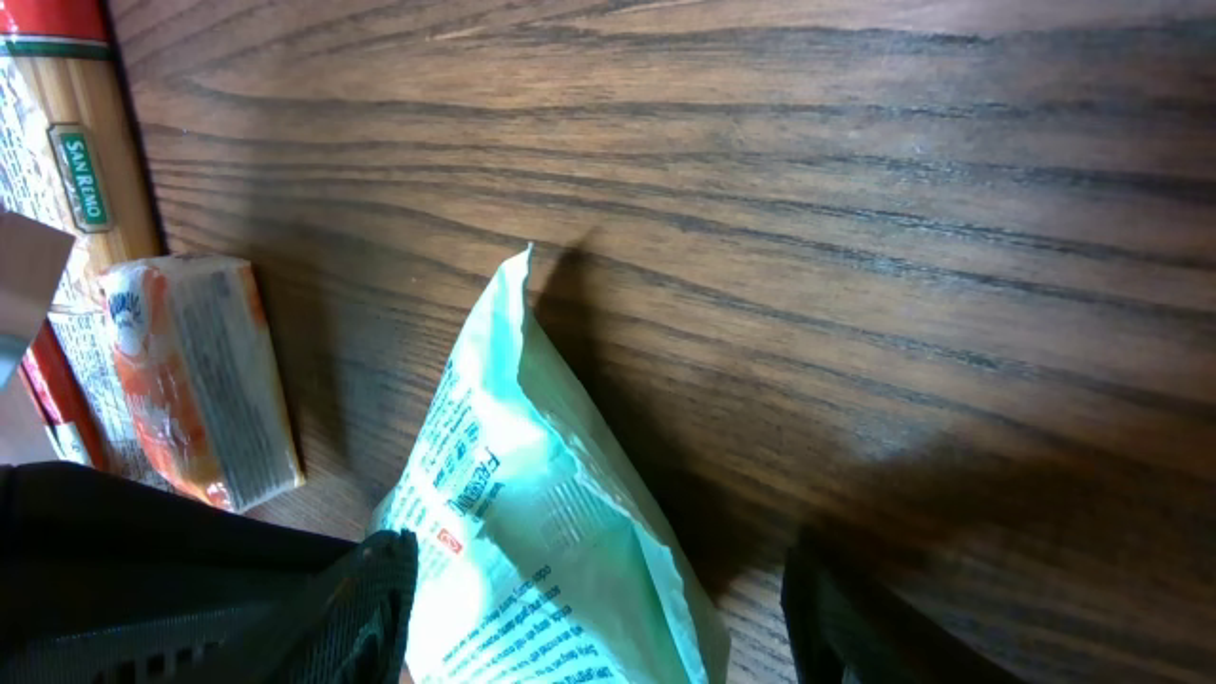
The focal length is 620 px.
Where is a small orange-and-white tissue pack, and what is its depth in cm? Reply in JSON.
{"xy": [183, 304], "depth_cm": 16.6}
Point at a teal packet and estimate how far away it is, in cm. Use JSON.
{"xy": [559, 595], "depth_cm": 9.5}
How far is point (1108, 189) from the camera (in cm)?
6.4
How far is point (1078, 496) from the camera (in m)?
0.073
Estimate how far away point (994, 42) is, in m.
0.066
